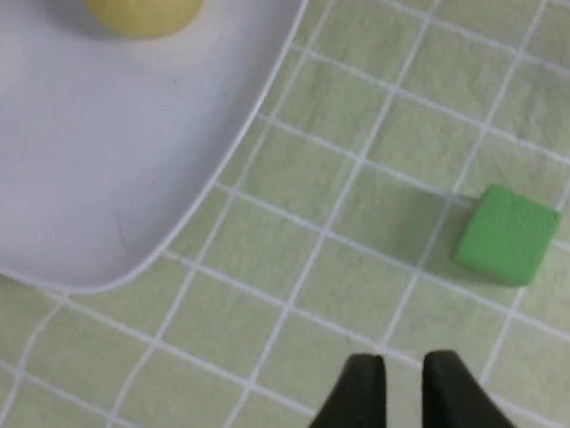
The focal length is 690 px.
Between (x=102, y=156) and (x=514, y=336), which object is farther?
(x=102, y=156)

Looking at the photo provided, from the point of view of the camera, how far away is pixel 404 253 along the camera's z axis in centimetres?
32.1

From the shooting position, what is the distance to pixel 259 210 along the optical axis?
335mm

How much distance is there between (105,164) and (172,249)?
0.052m

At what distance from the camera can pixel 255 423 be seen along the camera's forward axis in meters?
0.317

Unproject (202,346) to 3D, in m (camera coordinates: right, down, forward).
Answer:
(-0.038, 0.062, 0.327)

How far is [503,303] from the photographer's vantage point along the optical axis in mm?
311

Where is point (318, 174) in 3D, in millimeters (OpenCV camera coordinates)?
(16, -19, 334)

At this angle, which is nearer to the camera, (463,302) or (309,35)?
(463,302)

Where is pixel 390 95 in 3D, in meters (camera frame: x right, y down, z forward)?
(0.052, -0.059, 0.337)

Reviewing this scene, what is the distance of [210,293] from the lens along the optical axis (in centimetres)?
33.1

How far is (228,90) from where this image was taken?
341 millimetres

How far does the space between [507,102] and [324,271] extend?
0.399 feet

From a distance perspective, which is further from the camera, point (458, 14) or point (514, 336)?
point (458, 14)

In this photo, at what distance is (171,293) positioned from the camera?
333mm

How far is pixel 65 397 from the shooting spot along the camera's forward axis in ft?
1.085

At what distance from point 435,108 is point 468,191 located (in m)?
0.044

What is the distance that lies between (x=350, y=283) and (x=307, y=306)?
0.075 feet

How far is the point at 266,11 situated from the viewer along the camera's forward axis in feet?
1.127

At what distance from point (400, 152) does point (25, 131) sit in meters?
0.181

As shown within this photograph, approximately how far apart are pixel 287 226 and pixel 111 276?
8.1 centimetres
